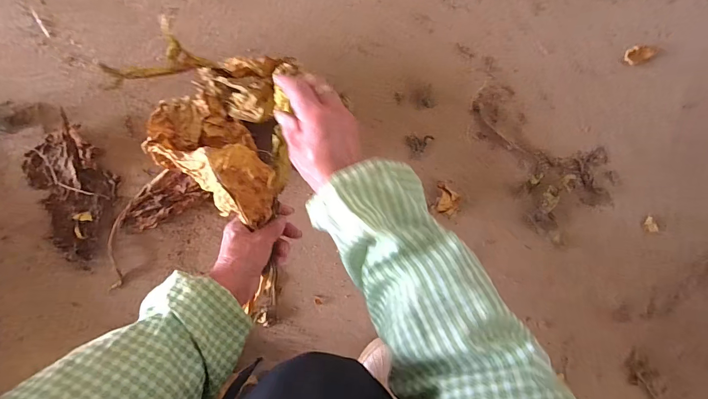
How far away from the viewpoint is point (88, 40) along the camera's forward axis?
1.487 feet

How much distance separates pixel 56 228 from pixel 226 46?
33.6cm

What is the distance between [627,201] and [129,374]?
2.245 ft

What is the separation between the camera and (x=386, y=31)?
483mm

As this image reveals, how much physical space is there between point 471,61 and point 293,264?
393 mm

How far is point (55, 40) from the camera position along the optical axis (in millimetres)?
448

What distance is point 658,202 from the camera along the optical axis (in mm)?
568

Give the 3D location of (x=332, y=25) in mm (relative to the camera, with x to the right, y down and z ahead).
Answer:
(-30, -240, 478)

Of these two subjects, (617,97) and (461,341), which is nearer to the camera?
(461,341)

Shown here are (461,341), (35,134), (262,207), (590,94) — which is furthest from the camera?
(590,94)

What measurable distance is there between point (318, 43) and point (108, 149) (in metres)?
0.32

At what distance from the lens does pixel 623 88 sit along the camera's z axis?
1.739 feet

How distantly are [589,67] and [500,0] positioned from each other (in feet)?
0.56

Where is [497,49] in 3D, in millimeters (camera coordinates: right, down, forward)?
(209, -218, 504)

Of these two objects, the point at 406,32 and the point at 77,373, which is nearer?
the point at 77,373

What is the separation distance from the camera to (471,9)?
1.629ft

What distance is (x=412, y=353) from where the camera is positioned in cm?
25.6

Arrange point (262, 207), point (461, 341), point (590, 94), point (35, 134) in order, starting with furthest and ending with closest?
point (590, 94), point (35, 134), point (262, 207), point (461, 341)

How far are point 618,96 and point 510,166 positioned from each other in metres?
0.20

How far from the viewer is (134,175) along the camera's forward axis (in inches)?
18.53

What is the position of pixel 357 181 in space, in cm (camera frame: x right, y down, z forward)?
(0.3, -1.5, 28.8)

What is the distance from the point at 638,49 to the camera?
1.721 ft

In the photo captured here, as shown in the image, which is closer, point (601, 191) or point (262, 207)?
point (262, 207)
